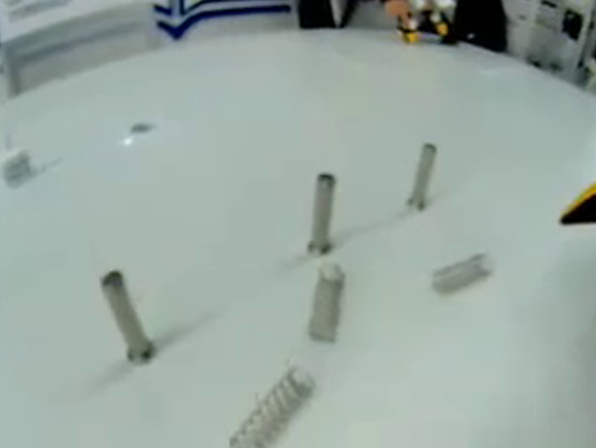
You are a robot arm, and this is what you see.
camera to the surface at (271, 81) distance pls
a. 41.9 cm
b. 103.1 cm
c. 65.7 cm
c. 65.7 cm
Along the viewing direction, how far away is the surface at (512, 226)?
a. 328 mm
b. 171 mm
a. 328 mm
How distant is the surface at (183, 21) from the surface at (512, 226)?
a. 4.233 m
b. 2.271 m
b. 2.271 m
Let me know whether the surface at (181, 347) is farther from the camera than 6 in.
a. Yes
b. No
a. Yes
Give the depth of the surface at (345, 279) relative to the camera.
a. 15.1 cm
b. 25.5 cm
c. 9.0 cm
b. 25.5 cm
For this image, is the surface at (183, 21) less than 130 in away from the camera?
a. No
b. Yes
b. Yes
